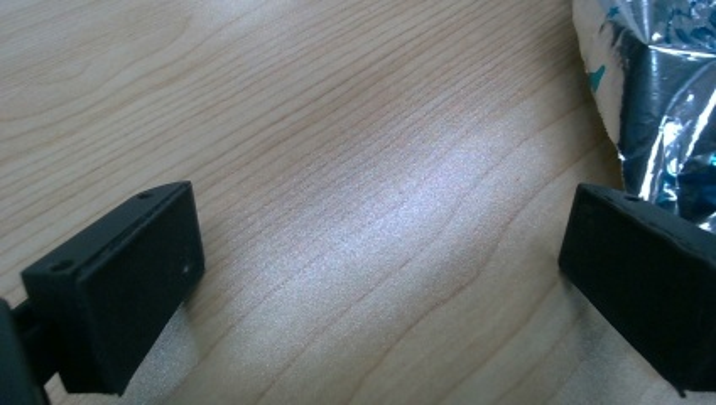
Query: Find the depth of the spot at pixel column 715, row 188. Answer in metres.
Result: It's roughly 0.085m from the lens.
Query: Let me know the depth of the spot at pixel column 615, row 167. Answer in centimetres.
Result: Looks like 11.3cm.
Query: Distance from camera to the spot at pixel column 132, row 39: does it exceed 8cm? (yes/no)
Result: Yes.
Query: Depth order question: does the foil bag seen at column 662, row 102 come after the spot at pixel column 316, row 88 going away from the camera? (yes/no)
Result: No.
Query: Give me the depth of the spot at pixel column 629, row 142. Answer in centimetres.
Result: The camera is 8.9cm from the spot at pixel column 629, row 142.
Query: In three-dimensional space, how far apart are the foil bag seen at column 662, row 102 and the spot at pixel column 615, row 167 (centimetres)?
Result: Around 2.5cm, point to point.
